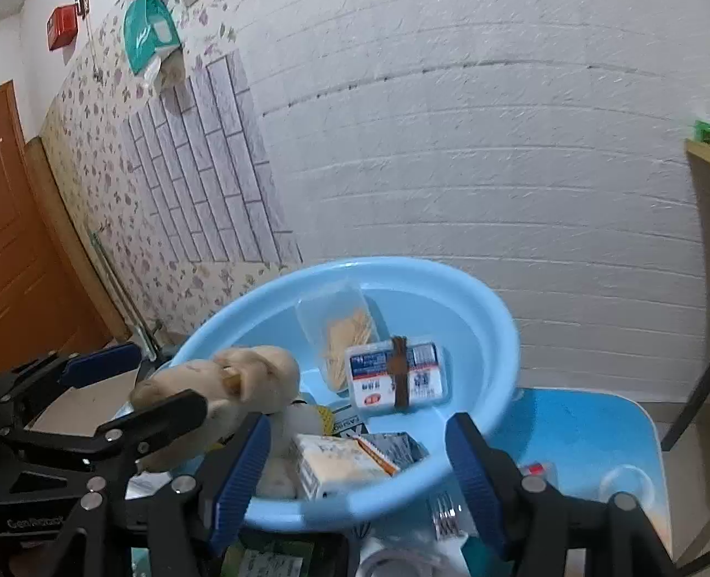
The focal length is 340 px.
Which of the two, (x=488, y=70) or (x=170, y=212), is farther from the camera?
(x=170, y=212)

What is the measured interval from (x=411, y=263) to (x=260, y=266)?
2.483 ft

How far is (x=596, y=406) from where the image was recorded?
216mm

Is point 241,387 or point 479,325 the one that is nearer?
point 241,387

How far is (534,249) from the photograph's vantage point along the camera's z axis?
60.1cm

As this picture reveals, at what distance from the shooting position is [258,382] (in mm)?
176

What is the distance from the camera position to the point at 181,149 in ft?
2.770

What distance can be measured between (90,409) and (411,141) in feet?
6.019

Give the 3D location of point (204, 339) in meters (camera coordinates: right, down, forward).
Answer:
(-0.130, 0.042, 0.268)

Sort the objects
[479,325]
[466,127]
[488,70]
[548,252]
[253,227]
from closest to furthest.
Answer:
1. [479,325]
2. [488,70]
3. [466,127]
4. [548,252]
5. [253,227]

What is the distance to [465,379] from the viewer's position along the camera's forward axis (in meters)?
0.231

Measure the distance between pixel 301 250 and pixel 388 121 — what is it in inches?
16.06

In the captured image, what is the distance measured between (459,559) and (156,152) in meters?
1.192

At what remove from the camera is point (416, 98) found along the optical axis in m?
0.548

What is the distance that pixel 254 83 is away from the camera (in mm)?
649

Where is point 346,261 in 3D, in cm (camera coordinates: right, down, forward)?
(-0.8, -2.6, 32.7)

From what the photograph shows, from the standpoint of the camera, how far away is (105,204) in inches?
46.66

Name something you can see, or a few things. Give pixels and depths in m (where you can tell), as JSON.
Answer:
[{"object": "fork", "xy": [445, 513], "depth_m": 0.156}, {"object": "dark green-labelled box", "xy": [280, 573], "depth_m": 0.142}, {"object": "light blue basin", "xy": [489, 354]}, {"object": "clear toothpick box", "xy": [340, 332]}, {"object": "brown band", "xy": [398, 378]}, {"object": "tan plush toy", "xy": [231, 381], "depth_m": 0.170}]
